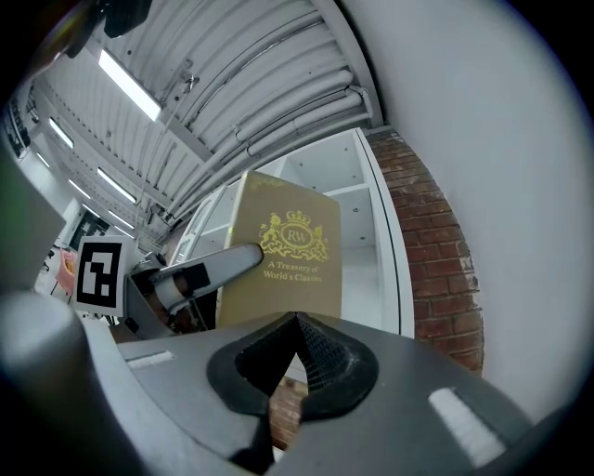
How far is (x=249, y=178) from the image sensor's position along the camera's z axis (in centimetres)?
16.9

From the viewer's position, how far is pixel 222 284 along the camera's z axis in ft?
0.377

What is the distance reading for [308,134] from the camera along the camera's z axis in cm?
98.7

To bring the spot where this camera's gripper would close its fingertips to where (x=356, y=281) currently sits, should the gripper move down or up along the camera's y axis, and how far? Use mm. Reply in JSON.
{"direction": "down", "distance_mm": 73}

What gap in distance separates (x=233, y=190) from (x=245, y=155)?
67.8cm

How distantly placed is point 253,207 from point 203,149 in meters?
2.065

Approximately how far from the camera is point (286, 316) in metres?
0.097

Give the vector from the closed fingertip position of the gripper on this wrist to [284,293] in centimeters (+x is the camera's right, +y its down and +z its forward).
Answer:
(-0.8, 0.8, 4.8)

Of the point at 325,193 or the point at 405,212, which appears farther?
the point at 405,212

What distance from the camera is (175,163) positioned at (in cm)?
166.4

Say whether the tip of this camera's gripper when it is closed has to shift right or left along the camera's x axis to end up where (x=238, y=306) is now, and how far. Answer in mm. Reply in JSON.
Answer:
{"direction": "left", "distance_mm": 53}

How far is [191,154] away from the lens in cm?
136.4

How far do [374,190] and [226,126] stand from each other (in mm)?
1848

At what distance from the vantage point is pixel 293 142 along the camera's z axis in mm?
1062

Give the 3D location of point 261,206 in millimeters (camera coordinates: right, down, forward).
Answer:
(-44, -40, 166)

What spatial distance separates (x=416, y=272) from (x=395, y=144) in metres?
0.854

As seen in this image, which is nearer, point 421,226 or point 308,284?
point 308,284

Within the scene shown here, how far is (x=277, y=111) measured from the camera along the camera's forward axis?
816 mm

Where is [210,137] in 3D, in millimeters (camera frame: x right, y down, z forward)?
(-1092, -1282, 1361)

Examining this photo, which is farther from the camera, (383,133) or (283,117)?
(283,117)

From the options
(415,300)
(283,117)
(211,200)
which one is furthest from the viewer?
(283,117)

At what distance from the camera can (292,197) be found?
0.614ft

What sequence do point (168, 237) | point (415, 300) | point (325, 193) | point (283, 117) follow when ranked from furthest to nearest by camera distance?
point (168, 237), point (283, 117), point (415, 300), point (325, 193)

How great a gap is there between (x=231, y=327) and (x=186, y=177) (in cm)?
283.8

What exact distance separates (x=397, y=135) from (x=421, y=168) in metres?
0.444

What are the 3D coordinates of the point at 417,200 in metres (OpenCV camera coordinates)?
(0.513, -0.168, 0.484)

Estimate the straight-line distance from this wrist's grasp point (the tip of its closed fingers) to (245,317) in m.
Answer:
0.059
